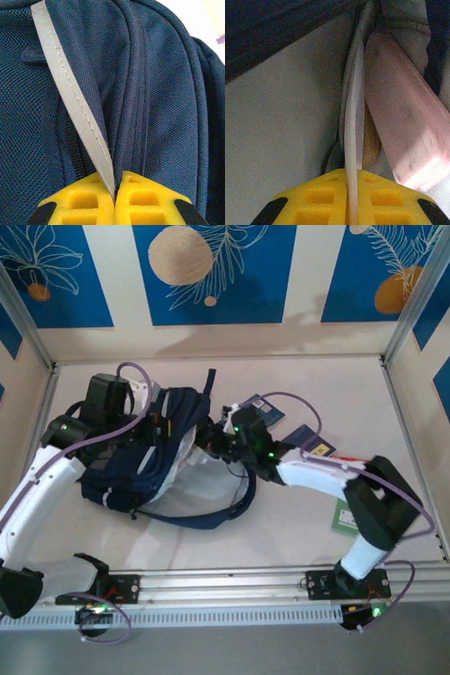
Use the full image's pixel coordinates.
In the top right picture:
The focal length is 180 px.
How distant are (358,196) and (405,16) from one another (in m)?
0.18

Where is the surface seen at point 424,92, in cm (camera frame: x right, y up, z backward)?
(7.2, 1.7, -14.8)

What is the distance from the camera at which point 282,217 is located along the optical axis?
55mm

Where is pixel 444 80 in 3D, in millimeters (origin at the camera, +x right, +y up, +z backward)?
(85, 25, -141)

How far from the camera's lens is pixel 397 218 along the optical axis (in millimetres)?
58

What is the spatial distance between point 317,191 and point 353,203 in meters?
0.02

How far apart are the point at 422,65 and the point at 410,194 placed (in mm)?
134

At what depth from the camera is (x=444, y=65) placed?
13.9cm

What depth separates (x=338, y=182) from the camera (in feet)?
0.25

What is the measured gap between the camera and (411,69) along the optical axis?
0.537 ft

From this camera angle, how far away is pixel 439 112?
13.6 centimetres

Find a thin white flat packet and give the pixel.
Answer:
(354, 117)

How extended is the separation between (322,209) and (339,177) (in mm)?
23

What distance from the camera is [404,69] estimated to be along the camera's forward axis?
16.6 cm

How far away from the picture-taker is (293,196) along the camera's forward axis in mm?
66
